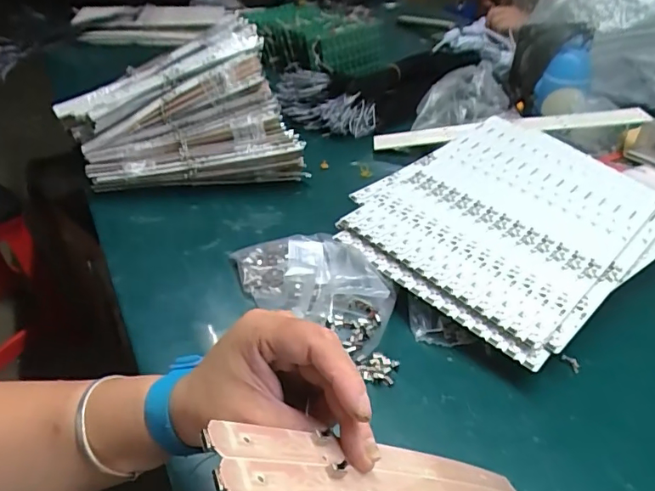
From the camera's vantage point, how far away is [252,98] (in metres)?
0.778

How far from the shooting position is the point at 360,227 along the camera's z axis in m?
0.566

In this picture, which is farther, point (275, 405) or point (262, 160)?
point (262, 160)

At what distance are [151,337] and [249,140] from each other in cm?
36.7

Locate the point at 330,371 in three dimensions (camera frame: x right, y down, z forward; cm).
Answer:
(0.1, 5.8, 22.6)

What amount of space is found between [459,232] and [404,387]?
0.208 meters

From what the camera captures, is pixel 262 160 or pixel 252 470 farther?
pixel 262 160

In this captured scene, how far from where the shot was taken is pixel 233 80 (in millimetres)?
769

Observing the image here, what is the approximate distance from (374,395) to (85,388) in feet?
0.786

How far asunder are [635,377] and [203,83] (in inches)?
26.67

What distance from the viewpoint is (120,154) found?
72.6 centimetres

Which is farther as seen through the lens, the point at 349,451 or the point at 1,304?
the point at 1,304

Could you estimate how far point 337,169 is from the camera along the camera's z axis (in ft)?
2.706

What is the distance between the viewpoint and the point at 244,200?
0.698 meters

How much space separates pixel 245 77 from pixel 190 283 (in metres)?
0.385

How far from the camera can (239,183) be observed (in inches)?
28.18

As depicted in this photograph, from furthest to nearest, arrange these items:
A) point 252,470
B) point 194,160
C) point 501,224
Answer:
1. point 194,160
2. point 501,224
3. point 252,470

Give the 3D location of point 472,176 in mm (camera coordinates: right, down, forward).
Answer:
(192, -92, 666)

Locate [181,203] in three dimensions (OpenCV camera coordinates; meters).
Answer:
(-0.208, -0.060, 0.689)

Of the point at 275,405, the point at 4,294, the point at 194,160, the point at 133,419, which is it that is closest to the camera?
the point at 275,405

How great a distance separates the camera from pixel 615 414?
43.4 cm

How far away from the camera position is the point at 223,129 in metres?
0.764

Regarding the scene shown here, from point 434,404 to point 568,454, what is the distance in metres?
0.108
